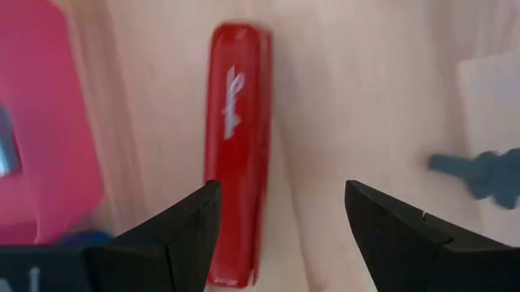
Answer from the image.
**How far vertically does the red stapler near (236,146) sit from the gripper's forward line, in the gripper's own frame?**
Estimate: 0.7 cm up.

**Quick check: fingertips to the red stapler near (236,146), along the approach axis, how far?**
About 4.0 cm along the axis.

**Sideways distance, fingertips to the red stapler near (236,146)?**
Estimate: 2.5 cm left.

